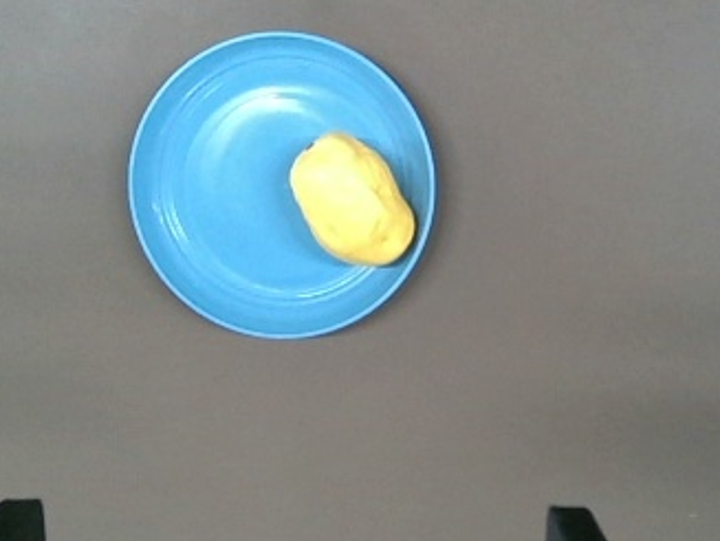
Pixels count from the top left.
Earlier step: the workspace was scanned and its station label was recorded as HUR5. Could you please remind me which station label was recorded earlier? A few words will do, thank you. Station label HUR5
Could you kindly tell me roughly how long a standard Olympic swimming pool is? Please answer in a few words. About 50 metres
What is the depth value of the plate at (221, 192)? Looks like 565 mm.
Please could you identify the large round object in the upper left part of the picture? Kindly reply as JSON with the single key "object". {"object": "plate"}
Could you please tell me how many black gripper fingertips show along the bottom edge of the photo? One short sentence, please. There are two black gripper fingertips.
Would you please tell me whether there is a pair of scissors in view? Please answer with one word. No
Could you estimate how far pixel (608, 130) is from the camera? It's roughly 546 mm from the lens.
